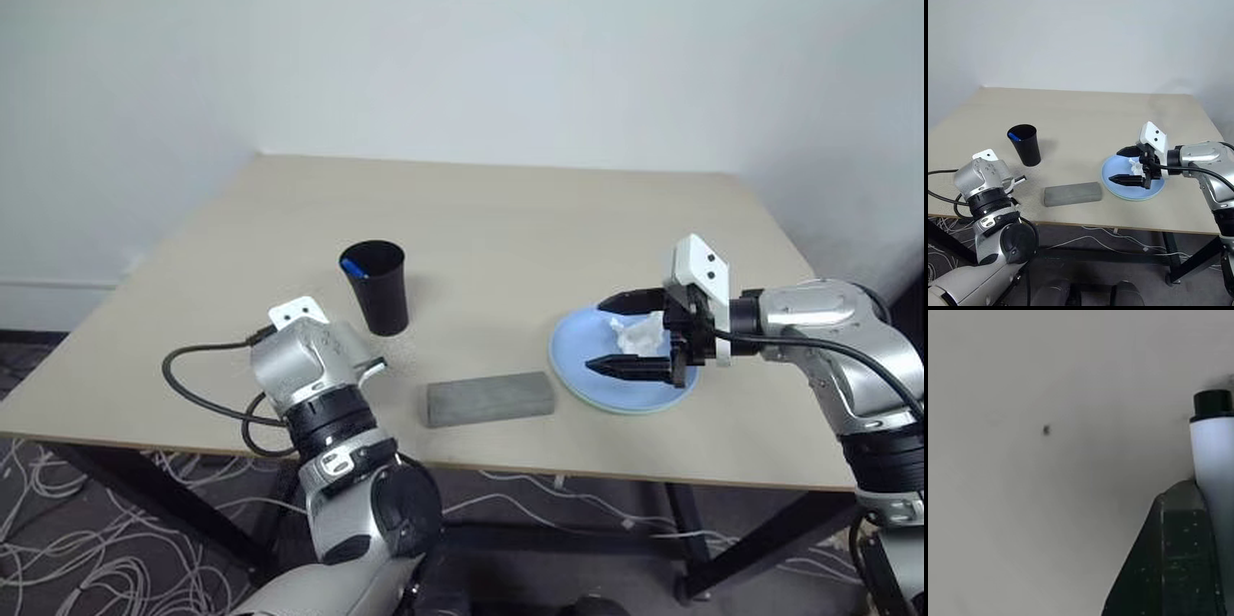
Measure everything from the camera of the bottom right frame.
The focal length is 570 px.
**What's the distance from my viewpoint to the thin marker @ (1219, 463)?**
9.6 cm

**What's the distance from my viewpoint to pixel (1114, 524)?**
11.7 cm

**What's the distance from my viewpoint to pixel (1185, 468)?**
11.4 cm

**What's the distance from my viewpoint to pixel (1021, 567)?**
12.5 cm

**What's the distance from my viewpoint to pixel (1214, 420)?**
9.7 cm

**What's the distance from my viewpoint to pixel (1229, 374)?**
11.2 cm

